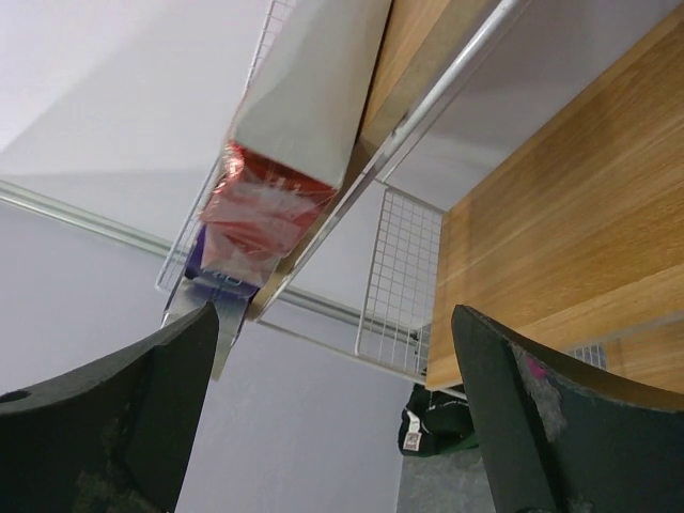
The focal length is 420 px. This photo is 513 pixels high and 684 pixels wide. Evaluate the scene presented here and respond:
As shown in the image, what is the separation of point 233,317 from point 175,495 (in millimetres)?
171

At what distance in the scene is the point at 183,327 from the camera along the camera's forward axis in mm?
119

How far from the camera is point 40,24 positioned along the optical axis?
0.440 meters

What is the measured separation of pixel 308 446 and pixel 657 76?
78.7 cm

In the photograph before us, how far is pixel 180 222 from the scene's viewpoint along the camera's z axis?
75.5cm

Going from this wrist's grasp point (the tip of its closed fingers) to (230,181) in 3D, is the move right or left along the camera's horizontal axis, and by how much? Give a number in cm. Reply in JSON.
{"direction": "left", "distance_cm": 3.6}

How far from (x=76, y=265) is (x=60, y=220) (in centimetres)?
9.2

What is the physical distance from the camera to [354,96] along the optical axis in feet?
0.510

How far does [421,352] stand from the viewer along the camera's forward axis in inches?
36.13

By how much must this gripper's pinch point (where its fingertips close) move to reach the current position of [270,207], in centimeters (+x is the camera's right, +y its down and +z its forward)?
(-2.4, -3.9, 0.8)

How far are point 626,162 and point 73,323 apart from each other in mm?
830

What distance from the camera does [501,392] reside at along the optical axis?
104 millimetres

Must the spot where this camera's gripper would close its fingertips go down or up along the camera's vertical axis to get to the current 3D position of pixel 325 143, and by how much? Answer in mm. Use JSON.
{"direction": "up", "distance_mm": 59}

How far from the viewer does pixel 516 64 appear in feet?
1.156

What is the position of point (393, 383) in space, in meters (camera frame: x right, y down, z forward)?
(0.120, 0.281, 0.934)

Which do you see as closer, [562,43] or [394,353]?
[562,43]

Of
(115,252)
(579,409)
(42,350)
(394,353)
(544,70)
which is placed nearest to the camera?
(579,409)

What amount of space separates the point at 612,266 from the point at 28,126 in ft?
2.408

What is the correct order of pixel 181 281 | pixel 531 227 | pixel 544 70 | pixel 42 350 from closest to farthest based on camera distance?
pixel 181 281 → pixel 531 227 → pixel 544 70 → pixel 42 350

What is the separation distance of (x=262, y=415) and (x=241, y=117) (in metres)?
0.766

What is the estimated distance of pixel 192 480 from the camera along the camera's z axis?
0.723 m

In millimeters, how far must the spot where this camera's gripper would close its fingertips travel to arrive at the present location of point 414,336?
854

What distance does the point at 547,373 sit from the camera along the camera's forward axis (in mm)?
85

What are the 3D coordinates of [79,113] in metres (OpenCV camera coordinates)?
(-0.348, -0.192, 0.552)

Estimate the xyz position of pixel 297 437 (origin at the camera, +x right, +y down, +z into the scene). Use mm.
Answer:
(-83, 353, 815)

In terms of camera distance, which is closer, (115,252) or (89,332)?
(89,332)

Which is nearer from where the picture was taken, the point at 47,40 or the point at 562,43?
the point at 562,43
